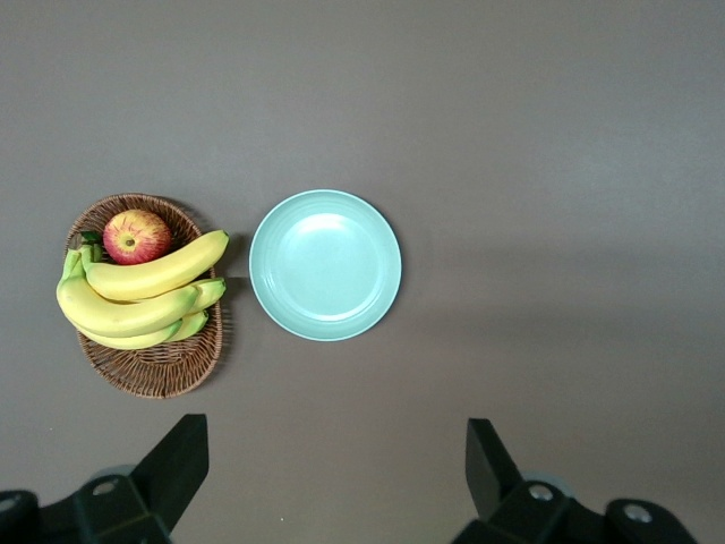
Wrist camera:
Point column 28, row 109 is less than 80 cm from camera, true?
yes
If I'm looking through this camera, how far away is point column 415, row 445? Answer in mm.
629 mm.
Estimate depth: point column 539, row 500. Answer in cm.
It's roughly 10.1 cm from the lens.
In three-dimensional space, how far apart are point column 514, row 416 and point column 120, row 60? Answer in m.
It comes to 0.711 m.
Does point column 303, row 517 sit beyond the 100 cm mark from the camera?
no
